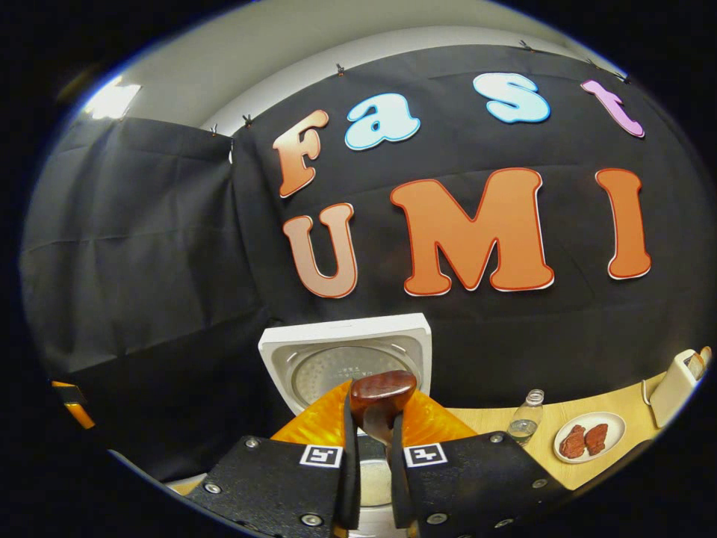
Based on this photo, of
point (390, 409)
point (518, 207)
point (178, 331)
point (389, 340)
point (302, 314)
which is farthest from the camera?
point (302, 314)

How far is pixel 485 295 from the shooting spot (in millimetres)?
495

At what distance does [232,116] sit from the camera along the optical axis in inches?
35.13

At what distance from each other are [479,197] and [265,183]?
30.75 inches

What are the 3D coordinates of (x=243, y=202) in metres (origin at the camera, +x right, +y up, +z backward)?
(-0.497, 0.321, -0.910)

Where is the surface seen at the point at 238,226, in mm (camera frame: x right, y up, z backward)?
(-517, 210, -928)

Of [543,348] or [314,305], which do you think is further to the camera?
[314,305]

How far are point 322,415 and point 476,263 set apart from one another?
1.627 ft

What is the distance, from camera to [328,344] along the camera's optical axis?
0.907 feet

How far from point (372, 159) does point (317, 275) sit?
42.8 centimetres

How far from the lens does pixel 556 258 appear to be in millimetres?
397

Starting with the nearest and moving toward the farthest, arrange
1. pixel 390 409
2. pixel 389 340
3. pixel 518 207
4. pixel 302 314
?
1. pixel 390 409
2. pixel 389 340
3. pixel 518 207
4. pixel 302 314

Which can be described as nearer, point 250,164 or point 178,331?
point 178,331

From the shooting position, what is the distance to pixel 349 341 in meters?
0.279

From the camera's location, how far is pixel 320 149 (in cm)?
67.5

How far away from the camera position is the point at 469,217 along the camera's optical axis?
1.584 feet

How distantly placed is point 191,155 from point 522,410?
1.384 m

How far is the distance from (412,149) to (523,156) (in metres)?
0.278

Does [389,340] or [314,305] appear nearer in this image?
[389,340]

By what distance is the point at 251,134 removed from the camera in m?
0.867

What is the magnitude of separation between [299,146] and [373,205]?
1.320 ft

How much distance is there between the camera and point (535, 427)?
0.760ft

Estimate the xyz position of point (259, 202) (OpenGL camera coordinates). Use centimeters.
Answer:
(-40.3, 30.3, -88.2)
